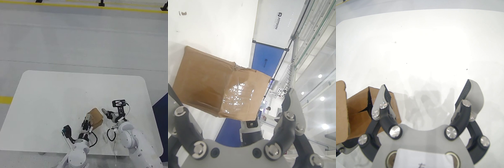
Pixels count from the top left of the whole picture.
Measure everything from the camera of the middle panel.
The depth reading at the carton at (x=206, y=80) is 12.5 cm.
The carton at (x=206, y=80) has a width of 6.9 cm.
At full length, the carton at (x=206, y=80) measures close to 12.7 cm.
